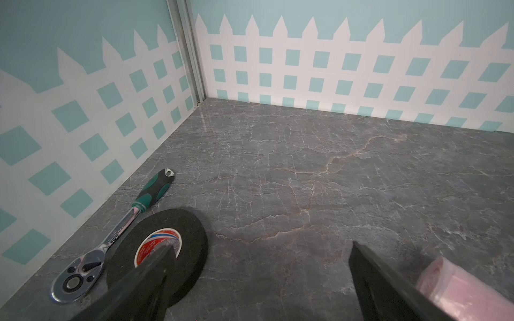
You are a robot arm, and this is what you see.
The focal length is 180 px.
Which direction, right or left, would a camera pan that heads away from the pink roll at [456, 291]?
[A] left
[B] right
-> A
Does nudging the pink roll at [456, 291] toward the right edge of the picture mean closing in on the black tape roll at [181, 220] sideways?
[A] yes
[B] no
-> B
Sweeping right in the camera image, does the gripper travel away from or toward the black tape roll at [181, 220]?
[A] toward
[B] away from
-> B
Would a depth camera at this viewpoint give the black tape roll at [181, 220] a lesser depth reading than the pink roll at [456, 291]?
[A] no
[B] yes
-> A
